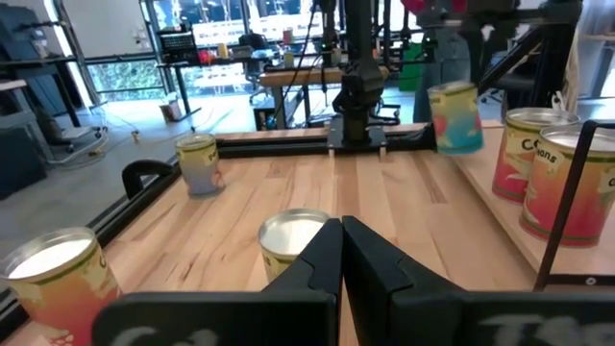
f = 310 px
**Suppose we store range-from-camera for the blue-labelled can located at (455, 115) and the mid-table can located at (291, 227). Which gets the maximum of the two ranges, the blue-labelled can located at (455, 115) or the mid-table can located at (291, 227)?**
The blue-labelled can

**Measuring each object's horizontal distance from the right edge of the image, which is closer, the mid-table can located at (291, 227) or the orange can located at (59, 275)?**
The mid-table can

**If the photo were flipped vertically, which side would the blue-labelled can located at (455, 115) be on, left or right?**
Right

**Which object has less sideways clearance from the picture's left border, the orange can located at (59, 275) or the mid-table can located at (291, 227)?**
The orange can

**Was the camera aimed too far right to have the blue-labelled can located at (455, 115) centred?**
No

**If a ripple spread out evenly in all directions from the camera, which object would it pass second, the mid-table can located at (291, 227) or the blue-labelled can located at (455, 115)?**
The blue-labelled can

